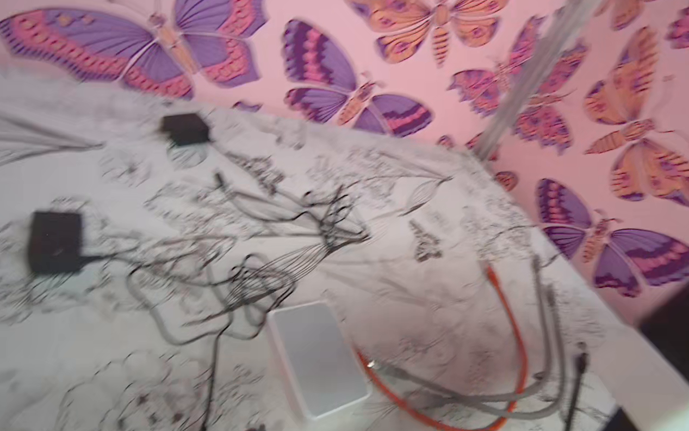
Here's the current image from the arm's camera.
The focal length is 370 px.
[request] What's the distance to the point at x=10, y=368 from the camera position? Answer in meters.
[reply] 0.27 meters
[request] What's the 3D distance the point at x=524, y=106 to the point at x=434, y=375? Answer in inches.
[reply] 28 inches
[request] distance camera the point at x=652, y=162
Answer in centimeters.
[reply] 64 centimeters
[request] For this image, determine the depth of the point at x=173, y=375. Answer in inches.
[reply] 12 inches
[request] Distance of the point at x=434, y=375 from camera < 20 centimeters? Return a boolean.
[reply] False
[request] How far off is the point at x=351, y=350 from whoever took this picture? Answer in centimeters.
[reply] 35 centimeters
